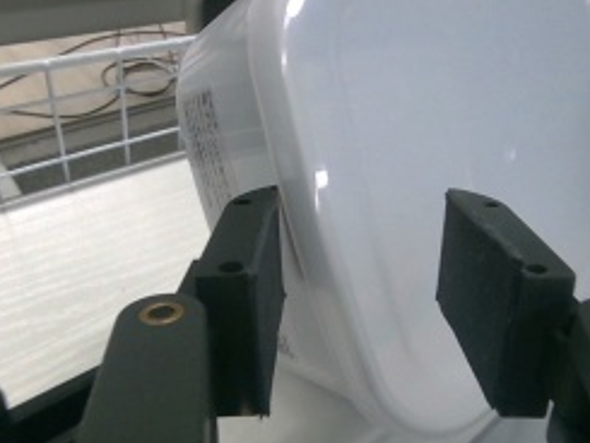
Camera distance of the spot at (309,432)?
approx. 340 millimeters

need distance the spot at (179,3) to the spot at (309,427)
approx. 1428 millimeters

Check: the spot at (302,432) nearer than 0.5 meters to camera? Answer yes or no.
yes

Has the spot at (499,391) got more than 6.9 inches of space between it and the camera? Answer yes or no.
no

